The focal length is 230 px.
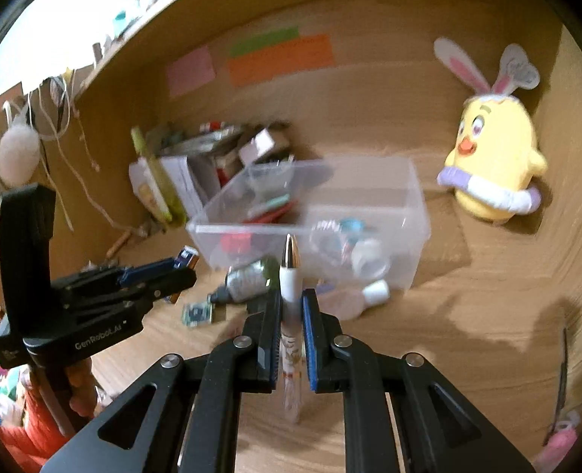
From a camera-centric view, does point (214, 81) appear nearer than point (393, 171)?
No

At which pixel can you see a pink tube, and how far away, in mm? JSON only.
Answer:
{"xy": [352, 299], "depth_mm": 203}

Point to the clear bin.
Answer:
(416, 214)

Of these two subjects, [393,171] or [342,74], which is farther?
[342,74]

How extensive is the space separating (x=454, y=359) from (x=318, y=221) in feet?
0.835

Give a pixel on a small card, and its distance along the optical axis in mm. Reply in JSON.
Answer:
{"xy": [196, 315], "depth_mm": 235}

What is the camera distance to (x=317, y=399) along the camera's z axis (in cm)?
15.4

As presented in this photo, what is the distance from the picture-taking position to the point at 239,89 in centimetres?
39.0

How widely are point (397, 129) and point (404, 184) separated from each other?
124 millimetres

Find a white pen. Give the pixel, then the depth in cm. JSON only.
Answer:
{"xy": [290, 290], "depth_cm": 11.3}

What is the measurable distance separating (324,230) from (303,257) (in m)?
0.046

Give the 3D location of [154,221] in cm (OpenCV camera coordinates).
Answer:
(-31.3, -3.4, 46.8)

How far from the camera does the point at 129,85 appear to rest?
383mm

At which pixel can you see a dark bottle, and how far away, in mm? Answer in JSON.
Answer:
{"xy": [247, 281], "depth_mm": 220}

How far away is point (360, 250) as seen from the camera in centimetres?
20.2

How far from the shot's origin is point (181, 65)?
0.376 meters

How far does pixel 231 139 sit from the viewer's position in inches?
15.32

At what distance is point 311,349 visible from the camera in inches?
3.01

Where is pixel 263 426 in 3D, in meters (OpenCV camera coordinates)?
(-0.021, 0.153, 0.141)

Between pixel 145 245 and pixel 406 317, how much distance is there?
1.539ft

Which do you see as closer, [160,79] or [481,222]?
[481,222]

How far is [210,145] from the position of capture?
346mm
